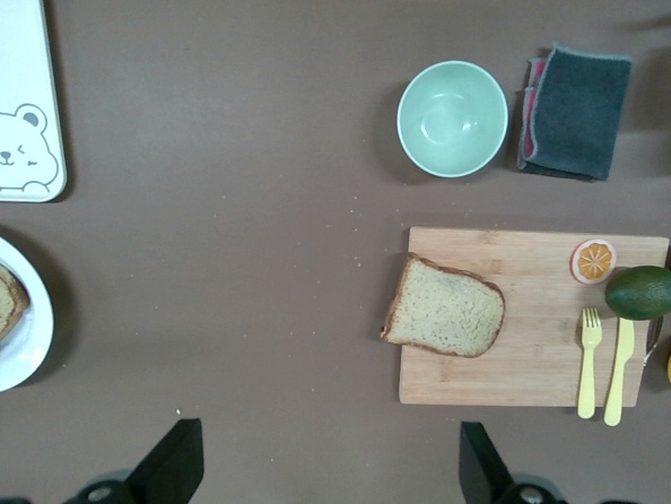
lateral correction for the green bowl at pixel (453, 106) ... right
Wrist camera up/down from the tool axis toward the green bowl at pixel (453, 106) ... up
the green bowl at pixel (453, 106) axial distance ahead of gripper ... 0.361 metres
